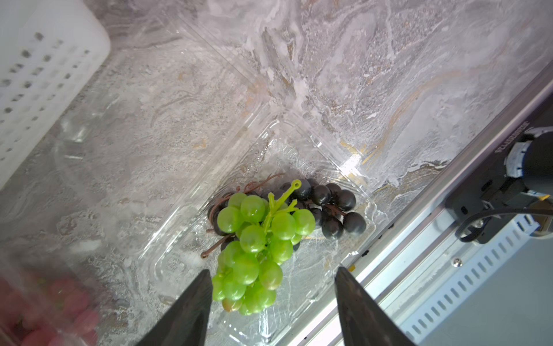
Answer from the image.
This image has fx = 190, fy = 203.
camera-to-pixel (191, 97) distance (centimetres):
19
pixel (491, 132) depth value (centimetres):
22
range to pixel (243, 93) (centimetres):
19
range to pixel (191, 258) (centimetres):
21
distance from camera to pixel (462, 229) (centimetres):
22
